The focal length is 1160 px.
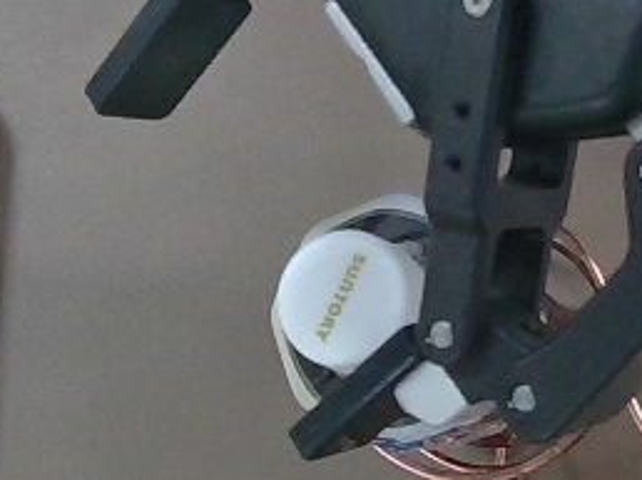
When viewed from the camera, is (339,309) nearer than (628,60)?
No

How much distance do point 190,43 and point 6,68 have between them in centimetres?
30.9

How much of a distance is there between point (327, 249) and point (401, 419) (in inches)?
2.18

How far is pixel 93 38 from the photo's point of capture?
0.511 meters

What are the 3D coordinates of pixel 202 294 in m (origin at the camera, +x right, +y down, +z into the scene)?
(-0.048, 0.023, 0.480)

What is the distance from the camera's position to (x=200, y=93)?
0.495m

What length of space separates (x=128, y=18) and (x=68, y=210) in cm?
8.6

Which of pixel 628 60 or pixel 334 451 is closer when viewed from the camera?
pixel 628 60

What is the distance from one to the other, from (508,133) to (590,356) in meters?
0.037

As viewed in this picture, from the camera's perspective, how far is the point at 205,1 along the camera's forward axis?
0.734 feet

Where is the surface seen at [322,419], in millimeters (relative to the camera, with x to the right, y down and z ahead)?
(0, 35, 224)

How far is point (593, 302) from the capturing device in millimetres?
175

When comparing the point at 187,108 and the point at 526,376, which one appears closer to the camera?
the point at 526,376

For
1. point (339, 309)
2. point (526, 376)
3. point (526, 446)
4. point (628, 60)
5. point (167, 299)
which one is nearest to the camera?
point (628, 60)

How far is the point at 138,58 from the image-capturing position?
0.231m

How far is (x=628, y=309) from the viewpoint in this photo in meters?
0.170

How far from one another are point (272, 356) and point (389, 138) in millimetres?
101

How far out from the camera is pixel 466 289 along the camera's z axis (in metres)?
0.188

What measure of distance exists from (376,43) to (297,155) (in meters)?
0.291

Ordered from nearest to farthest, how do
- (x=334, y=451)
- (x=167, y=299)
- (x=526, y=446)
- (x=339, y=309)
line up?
(x=334, y=451) → (x=339, y=309) → (x=526, y=446) → (x=167, y=299)

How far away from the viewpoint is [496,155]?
178 millimetres

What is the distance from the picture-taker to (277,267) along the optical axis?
18.68 inches

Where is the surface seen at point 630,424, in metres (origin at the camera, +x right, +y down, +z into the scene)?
(0.118, 0.070, 0.430)
